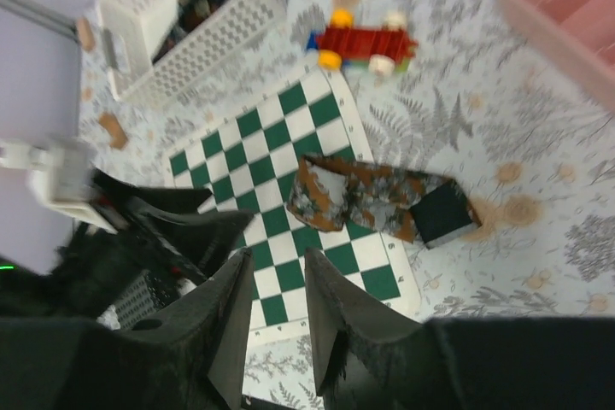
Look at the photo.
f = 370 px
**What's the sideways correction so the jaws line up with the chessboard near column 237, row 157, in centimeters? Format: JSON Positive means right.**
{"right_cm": -6.1}

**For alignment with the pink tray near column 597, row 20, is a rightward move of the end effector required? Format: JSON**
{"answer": true}

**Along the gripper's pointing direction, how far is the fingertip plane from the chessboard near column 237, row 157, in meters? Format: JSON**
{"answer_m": 0.321}

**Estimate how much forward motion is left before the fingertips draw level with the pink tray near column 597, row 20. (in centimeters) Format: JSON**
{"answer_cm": 25.8}

